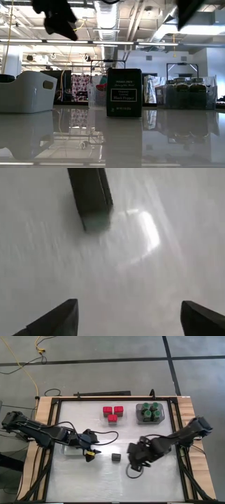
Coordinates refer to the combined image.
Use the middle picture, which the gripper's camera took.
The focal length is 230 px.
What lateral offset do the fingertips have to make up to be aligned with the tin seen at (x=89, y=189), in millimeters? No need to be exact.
Left: 29 millimetres.
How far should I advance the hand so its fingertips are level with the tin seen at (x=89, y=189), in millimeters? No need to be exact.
128 millimetres.
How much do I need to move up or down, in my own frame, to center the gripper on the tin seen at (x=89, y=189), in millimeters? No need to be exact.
Up: 53 millimetres.
